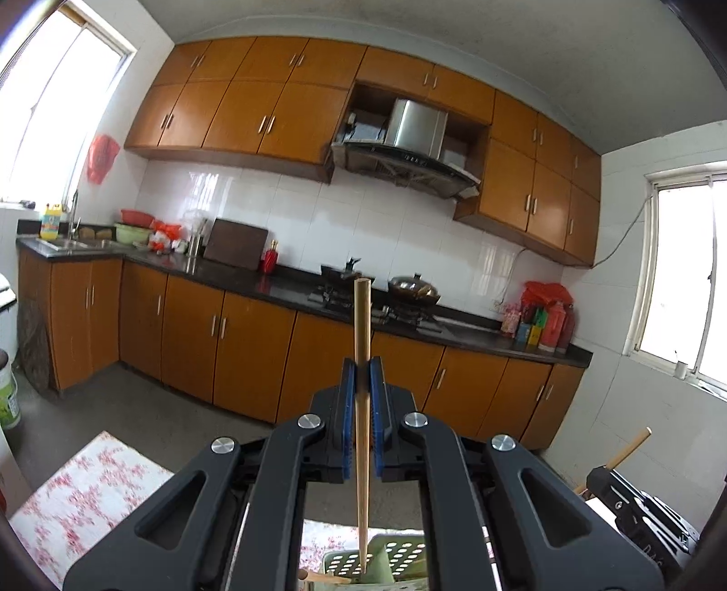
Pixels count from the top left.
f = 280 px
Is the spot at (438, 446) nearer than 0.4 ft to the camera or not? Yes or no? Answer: yes
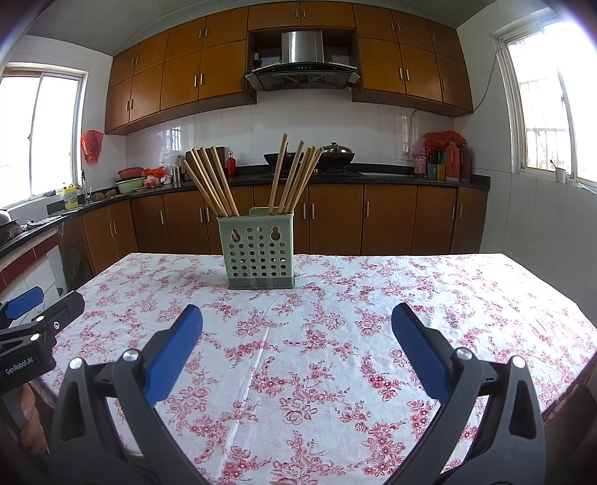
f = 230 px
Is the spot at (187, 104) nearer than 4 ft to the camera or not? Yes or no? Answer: no
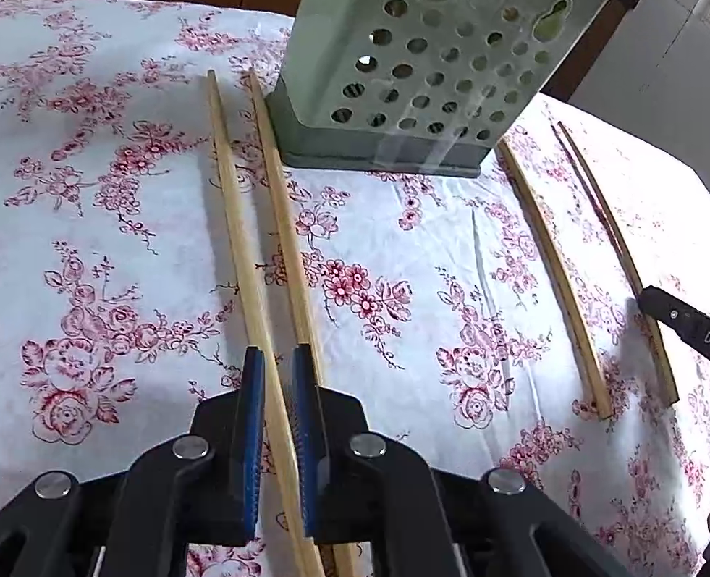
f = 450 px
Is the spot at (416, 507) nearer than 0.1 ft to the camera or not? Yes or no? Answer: no
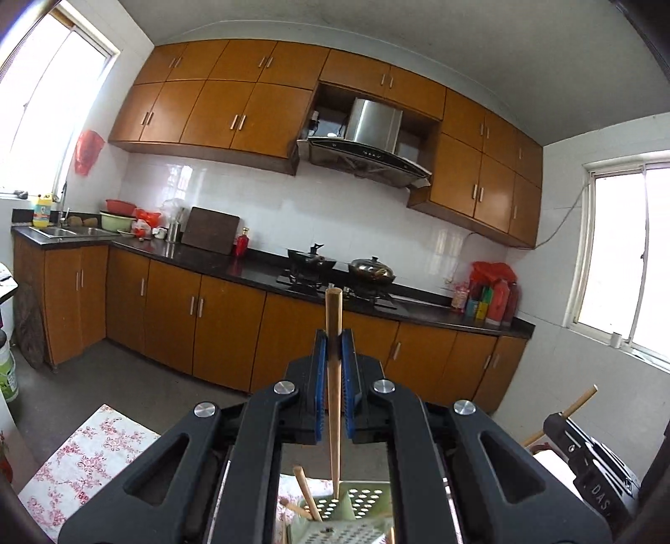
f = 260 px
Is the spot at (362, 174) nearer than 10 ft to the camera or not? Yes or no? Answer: yes
